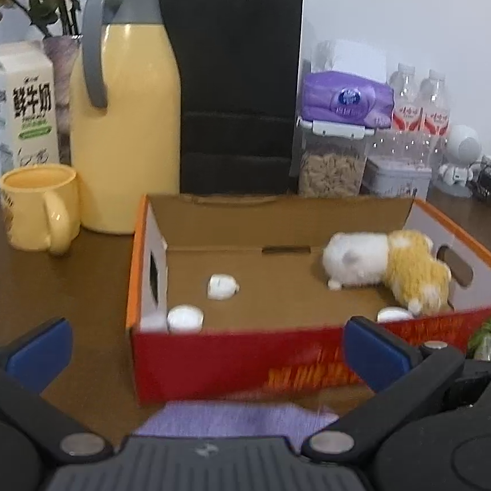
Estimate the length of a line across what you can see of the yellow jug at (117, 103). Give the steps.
True size ≈ 13.2 cm
Edges: (69, 103), (180, 103)
Apparent size = 180 − 69 = 111 px
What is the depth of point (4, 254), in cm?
45.4
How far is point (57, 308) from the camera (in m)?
0.372
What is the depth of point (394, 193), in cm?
63.1
